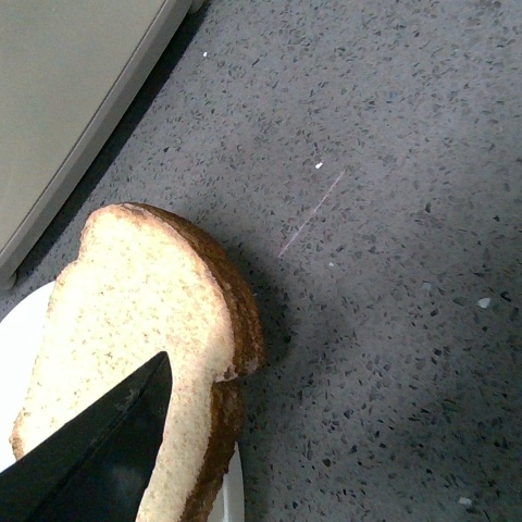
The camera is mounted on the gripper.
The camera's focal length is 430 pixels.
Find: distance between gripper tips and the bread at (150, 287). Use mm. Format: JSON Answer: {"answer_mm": 76}
